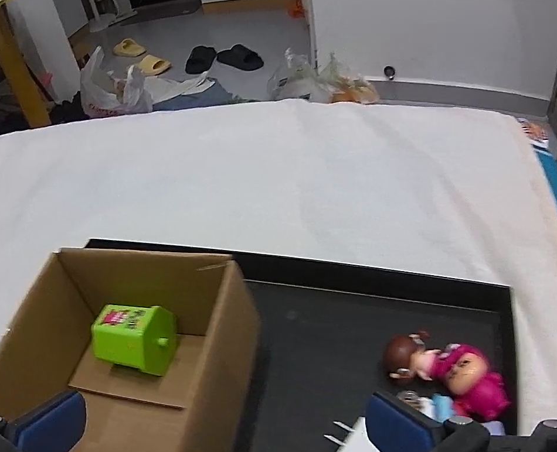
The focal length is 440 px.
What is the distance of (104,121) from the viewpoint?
685mm

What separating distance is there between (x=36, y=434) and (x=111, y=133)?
0.634 meters

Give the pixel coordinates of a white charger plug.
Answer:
(361, 450)

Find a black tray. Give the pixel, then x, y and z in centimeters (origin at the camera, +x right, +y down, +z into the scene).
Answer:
(329,324), at (4.3, 8.1, 35.5)

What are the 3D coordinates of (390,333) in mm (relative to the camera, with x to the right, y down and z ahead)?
(93, 85, 342)

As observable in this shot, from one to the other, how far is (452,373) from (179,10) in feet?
9.668

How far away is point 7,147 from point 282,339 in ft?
2.133

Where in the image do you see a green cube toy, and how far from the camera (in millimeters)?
(132, 340), 296 millimeters

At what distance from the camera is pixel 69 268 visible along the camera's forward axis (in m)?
0.320

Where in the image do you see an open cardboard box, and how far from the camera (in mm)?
[211, 348], 238 mm

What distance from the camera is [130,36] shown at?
2375mm

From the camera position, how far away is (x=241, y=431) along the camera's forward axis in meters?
0.292

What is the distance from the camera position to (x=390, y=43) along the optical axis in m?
1.385

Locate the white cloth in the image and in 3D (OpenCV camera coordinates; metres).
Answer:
(152, 184), at (-0.157, -0.055, 0.535)

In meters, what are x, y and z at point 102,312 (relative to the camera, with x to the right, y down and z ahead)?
(-0.137, 0.066, 0.317)

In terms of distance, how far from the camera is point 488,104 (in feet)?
4.684

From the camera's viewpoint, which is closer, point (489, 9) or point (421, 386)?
point (421, 386)

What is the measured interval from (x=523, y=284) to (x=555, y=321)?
0.048 m

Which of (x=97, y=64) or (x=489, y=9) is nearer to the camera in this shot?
(x=489, y=9)

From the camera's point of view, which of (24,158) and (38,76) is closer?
(24,158)

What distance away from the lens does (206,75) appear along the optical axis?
1740 millimetres

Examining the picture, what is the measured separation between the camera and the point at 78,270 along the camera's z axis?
1.058 ft
